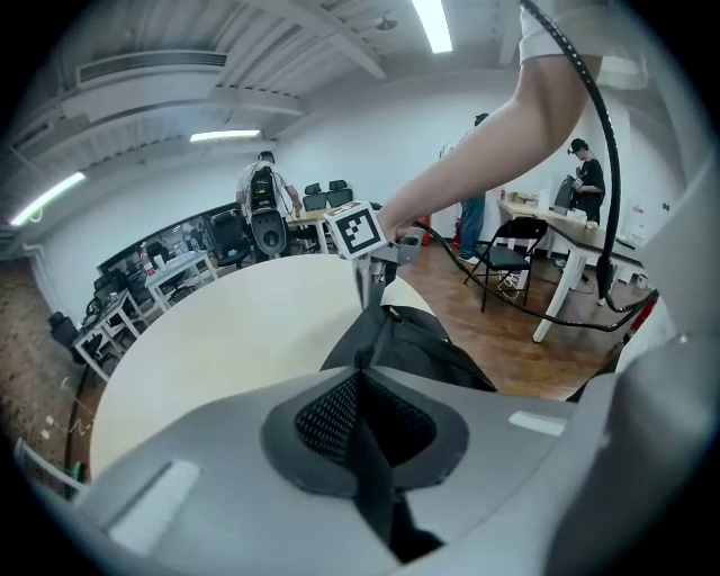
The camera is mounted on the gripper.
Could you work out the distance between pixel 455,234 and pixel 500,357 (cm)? 218.3 cm
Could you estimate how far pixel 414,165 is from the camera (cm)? 219.3 cm
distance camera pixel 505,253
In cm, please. 117.2 cm
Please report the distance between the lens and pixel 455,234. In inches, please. 98.4 in
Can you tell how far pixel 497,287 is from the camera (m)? 1.447 m
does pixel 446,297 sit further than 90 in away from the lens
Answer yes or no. no
